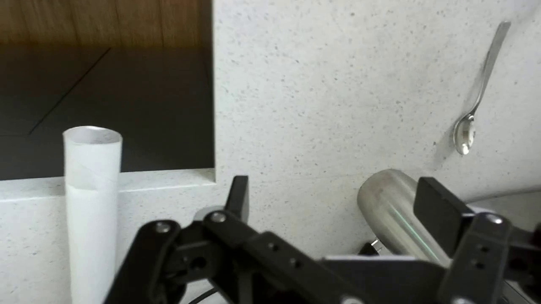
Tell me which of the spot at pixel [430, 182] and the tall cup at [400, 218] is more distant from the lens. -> The tall cup at [400, 218]
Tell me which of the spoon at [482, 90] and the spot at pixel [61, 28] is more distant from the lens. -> The spot at pixel [61, 28]
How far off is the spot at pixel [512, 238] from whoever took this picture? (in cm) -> About 10.8 cm
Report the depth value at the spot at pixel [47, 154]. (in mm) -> About 434 mm
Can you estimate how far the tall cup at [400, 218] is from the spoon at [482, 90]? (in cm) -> About 18.9 cm
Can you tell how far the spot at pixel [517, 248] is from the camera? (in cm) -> About 11.0 cm
